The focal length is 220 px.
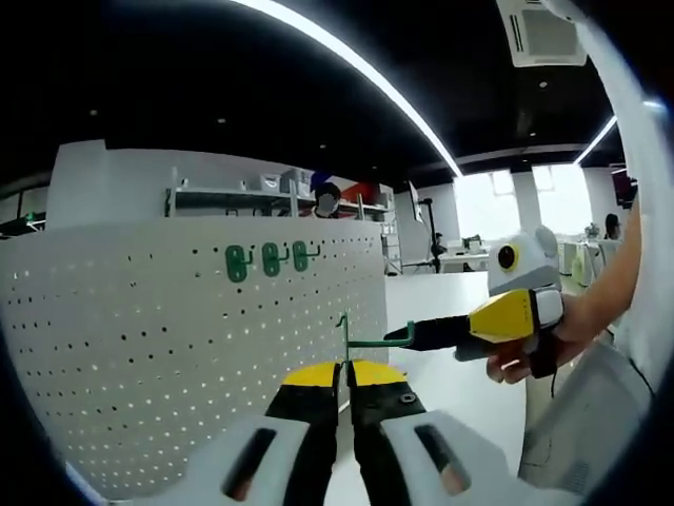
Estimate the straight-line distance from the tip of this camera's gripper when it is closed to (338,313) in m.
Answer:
0.27

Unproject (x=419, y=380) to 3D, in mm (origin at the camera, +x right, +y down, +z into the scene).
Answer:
(186, 285, 440)

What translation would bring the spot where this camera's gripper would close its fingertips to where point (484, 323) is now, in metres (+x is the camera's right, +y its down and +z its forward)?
(0.061, -0.024, -0.050)

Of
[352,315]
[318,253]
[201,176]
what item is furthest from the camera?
[201,176]

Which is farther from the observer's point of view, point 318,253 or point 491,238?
point 491,238

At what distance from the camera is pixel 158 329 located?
6.55 inches

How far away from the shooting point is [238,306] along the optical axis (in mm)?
246

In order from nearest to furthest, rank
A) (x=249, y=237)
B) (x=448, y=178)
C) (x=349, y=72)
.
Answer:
(x=249, y=237), (x=349, y=72), (x=448, y=178)

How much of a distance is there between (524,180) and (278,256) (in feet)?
20.70

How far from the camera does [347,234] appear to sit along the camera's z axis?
41.7 centimetres

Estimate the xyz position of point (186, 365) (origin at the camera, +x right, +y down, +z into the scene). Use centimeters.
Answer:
(-17.1, 12.0, 18.4)

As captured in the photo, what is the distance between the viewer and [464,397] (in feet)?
1.09

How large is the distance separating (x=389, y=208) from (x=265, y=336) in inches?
185.37

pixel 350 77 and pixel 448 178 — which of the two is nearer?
pixel 350 77

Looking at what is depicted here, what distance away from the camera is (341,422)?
0.34 meters

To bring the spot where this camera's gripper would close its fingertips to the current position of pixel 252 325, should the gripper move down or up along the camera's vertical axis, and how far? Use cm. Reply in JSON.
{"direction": "down", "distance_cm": 3.5}

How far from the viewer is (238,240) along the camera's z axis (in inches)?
9.88

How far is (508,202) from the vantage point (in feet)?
14.01

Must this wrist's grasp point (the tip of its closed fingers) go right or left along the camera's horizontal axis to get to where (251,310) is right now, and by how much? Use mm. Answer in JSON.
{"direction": "left", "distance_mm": 109}

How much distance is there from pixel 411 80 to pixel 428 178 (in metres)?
3.56

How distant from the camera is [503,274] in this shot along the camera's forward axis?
0.579 ft

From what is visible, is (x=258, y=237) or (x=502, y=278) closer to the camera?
(x=502, y=278)

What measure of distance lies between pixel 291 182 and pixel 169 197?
5.151ft

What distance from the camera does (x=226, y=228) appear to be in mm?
240

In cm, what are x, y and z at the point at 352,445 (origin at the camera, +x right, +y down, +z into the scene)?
(2.0, 31.0, 27.1)

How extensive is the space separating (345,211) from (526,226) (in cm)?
448.3

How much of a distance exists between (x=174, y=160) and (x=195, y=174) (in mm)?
356
